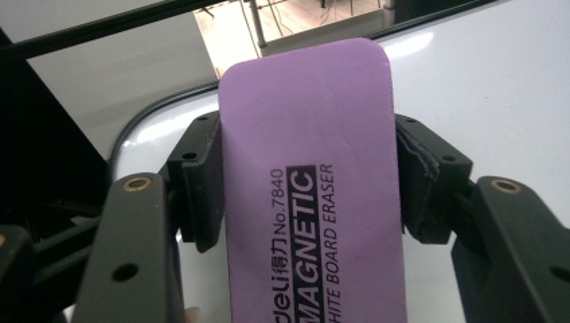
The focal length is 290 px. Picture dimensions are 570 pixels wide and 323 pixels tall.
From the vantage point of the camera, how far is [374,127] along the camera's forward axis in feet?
0.29

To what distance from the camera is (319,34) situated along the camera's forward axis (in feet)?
5.24

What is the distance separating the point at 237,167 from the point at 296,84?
3.4 centimetres

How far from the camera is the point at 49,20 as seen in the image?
1185mm

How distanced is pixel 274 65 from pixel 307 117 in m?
0.02

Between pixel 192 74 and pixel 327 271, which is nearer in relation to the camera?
pixel 327 271

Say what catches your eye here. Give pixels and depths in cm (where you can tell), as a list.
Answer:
- purple magnetic whiteboard eraser (312, 175): 9.3 cm
- board (484, 86)

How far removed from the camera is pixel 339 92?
92 millimetres

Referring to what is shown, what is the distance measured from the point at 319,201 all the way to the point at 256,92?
4.1 cm

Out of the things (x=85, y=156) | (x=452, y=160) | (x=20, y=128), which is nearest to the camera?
(x=452, y=160)

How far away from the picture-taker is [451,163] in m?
0.07

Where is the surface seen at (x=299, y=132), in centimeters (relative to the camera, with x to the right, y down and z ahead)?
(0.4, -0.9, 9.4)

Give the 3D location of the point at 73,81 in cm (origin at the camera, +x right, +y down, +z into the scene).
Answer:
(-98.2, -37.2, 134.1)

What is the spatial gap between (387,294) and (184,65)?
1.58 m

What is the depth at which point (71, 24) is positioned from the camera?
1214 millimetres

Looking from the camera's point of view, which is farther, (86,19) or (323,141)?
(86,19)

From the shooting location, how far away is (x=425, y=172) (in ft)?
0.26

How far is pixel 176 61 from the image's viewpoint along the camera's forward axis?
1456mm
